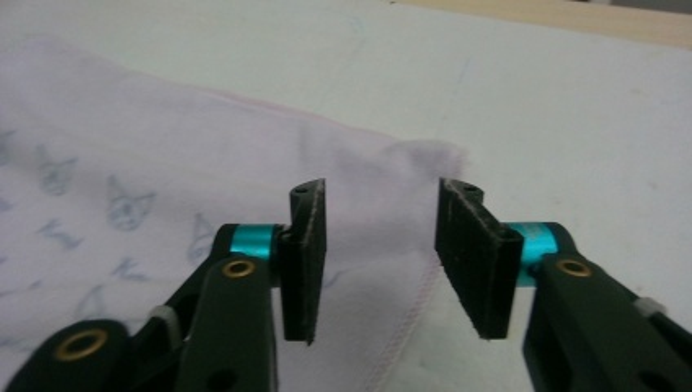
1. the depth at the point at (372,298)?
Roughly 14.4 centimetres.
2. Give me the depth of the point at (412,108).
20.2 centimetres or so.
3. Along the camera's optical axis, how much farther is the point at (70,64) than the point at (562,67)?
Something like 5.2 centimetres.
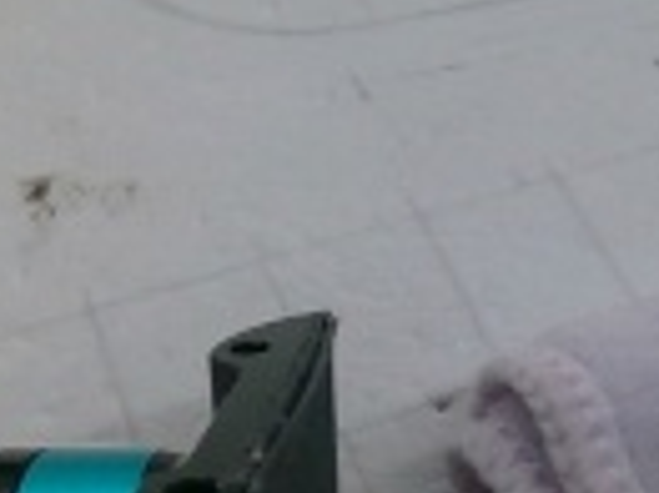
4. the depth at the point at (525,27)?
Roughly 15.7 centimetres.
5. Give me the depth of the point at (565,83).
15.0 centimetres or so.
